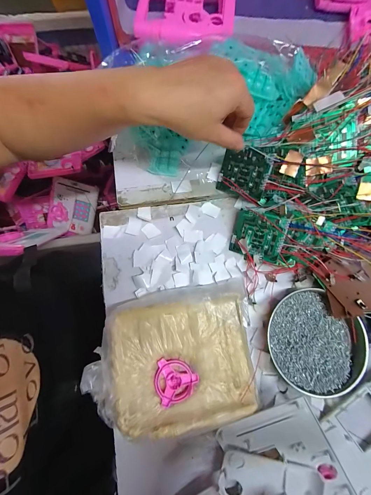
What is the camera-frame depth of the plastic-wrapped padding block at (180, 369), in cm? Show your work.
Edges: (82, 372), (254, 372)
True size across the view ~ 22.9 cm
Size in the image = 254 - 82 = 172 px
Focal length ~ 230 px
Distance from the camera = focal length * true size / size in the image = 230 * 22.9 / 172 = 30.6 cm
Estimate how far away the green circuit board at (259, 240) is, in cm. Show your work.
Edges: (232, 230), (284, 241)
True size across the view ~ 8.0 cm
Size in the image = sqrt((284 - 232)**2 + (241 - 230)**2) = 53 px
Distance from the camera = focal length * true size / size in the image = 230 * 8.0 / 53 = 34.7 cm
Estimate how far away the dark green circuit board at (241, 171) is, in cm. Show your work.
Edges: (251, 146), (235, 195)
True size across the view ~ 7.6 cm
Size in the image = sqrt((251 - 235)**2 + (195 - 146)**2) = 52 px
Distance from the camera = focal length * true size / size in the image = 230 * 7.6 / 52 = 33.6 cm
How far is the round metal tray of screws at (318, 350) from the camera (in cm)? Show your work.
Edges: (319, 288), (319, 399)
True size across the view ~ 15.5 cm
Size in the image = 399 - 288 = 111 px
Distance from the camera = focal length * true size / size in the image = 230 * 15.5 / 111 = 32.1 cm
